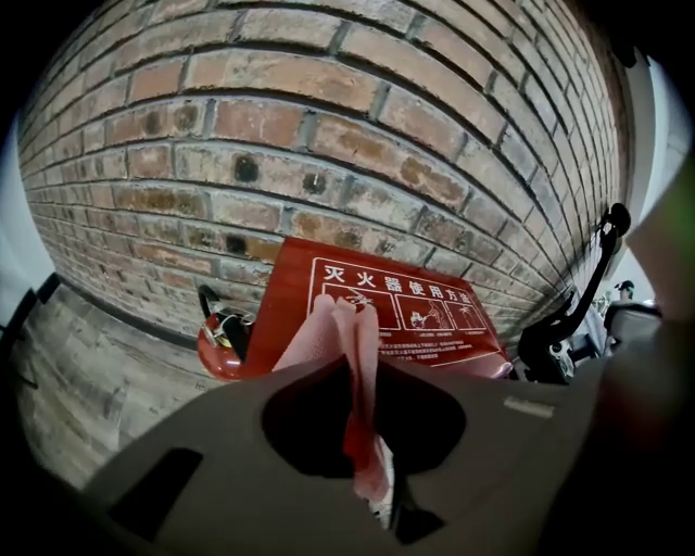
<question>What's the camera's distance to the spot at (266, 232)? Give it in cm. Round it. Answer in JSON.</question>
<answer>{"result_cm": 22}</answer>
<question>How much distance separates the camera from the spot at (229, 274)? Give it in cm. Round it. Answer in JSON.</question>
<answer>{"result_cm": 26}</answer>
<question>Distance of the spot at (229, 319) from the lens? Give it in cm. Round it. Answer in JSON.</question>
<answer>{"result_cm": 17}</answer>
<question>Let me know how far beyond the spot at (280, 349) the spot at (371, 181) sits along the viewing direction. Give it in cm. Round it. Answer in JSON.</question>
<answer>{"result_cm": 8}</answer>
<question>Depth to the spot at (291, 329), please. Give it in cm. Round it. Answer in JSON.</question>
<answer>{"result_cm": 13}</answer>
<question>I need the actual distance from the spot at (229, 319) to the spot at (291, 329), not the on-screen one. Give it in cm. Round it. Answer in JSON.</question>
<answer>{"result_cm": 11}</answer>
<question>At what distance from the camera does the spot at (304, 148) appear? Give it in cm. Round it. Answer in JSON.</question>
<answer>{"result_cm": 16}</answer>
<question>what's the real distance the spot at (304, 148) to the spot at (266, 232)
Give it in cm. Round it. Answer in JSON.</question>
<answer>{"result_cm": 13}</answer>
